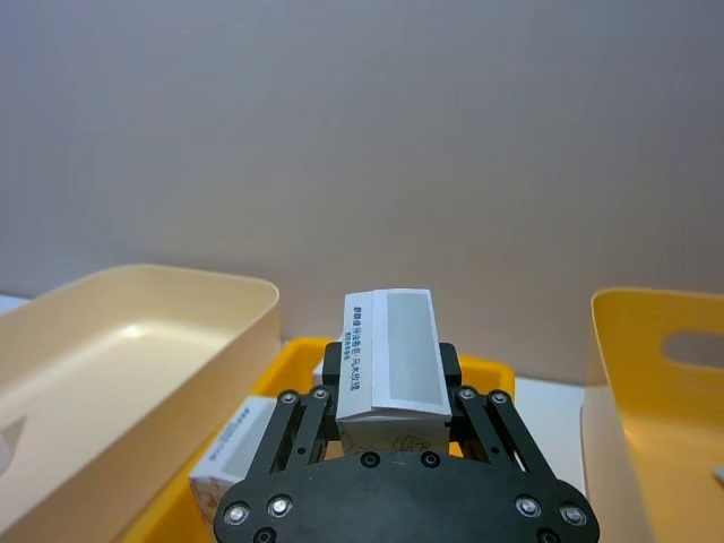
- proximity winner the surface at (648, 267) vs the surface at (96, 369): The surface at (648, 267).
- camera depth of the surface at (691, 108): 31.1cm.
- depth at the surface at (529, 17): 32.0cm.
- the surface at (106, 52) depth (from camera): 44.2cm.
- the surface at (189, 186) z distance from camera: 47.4cm.
- the surface at (488, 148) z distance from camera: 36.3cm.
- dist the surface at (529, 17) to the surface at (96, 369): 52.0cm.
